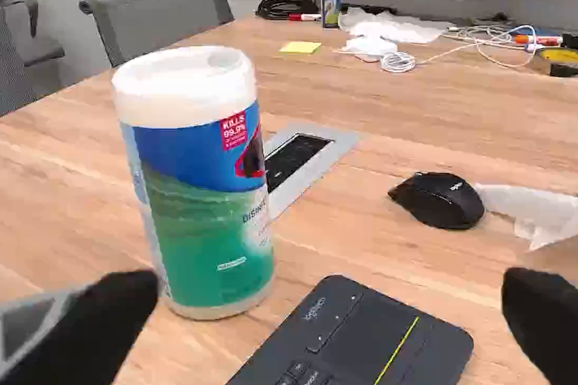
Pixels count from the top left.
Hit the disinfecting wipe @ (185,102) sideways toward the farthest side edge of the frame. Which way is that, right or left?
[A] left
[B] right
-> B
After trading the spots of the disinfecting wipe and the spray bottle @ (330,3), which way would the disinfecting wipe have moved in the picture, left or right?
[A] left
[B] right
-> B
